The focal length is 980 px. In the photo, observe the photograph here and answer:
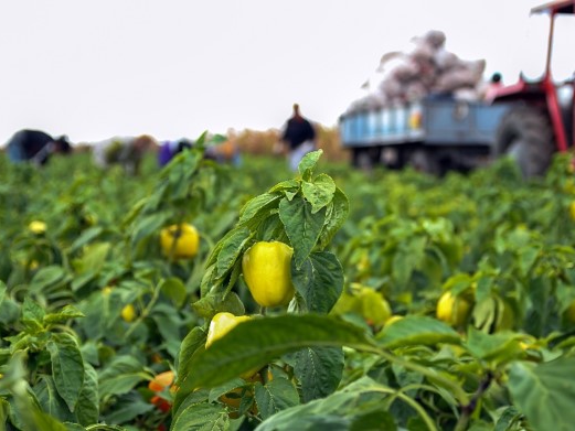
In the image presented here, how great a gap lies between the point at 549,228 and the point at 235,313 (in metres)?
3.63

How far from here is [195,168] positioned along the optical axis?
2.94 m

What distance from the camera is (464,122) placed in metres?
16.4

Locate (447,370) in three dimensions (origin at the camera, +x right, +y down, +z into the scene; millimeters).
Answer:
(299, 291, 1821)

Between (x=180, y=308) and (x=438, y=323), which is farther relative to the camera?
(x=180, y=308)

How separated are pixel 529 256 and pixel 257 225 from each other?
4.99ft

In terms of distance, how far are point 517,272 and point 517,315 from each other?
7.5 inches

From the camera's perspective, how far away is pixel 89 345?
2.08m

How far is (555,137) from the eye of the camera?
10285 millimetres

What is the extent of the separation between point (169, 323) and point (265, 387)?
4.04 feet

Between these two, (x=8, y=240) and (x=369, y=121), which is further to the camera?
(x=369, y=121)

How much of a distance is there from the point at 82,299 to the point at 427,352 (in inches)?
46.3

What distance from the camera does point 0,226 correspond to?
4.53 meters

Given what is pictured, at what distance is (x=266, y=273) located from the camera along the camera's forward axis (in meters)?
1.28

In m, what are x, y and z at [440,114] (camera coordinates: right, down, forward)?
(2.56, -1.70, 16.30)

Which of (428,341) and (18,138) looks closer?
(428,341)

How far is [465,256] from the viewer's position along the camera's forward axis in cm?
428

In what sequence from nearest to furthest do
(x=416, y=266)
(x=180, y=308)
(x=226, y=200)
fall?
(x=180, y=308) → (x=416, y=266) → (x=226, y=200)

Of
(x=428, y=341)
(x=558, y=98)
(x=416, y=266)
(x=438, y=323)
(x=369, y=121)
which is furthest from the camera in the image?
(x=369, y=121)

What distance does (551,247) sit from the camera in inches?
109

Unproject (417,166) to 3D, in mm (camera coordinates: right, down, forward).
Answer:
(2215, -826, 16597)

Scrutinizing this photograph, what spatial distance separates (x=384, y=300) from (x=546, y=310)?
475mm

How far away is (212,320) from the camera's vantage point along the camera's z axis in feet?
4.27
